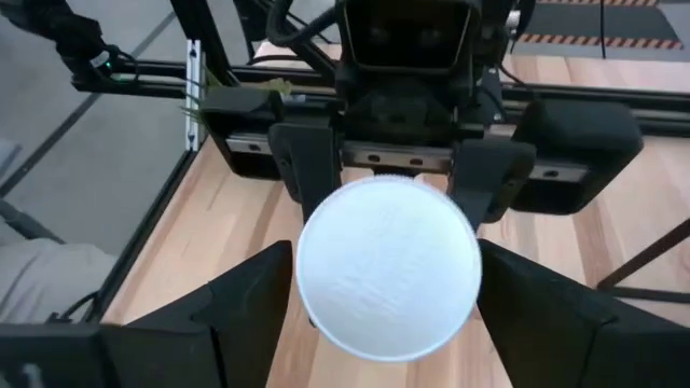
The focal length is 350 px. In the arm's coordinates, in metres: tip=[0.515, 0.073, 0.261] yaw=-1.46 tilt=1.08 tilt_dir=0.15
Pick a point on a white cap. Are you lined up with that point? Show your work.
White cap: pixel (389, 257)
Going straight down, the gripper lands at: (383, 255)
Error right in the picture ≈ 0.001 m
Error up in the picture ≈ -0.014 m
Picture right, in the arm's axes = (cos(yaw), sin(yaw)) = (cos(-1.46), sin(-1.46)) = (0.111, -0.994)
Picture up, in the arm's axes = (-sin(yaw), cos(yaw)) = (0.994, 0.111)
Move = error right × picture right + error up × picture up = 0.001 × (0.111, -0.994) + (-0.014) × (0.994, 0.111) = (-0.014, -0.003) m
New position = tip + move = (0.515, 0.073) + (-0.014, -0.003) = (0.501, 0.070) m
Distance to move = √((-0.014)² + (-0.003)²) = 0.014 m
Lined up (within 0.02 m)? 0.014 < 0.02, so yes
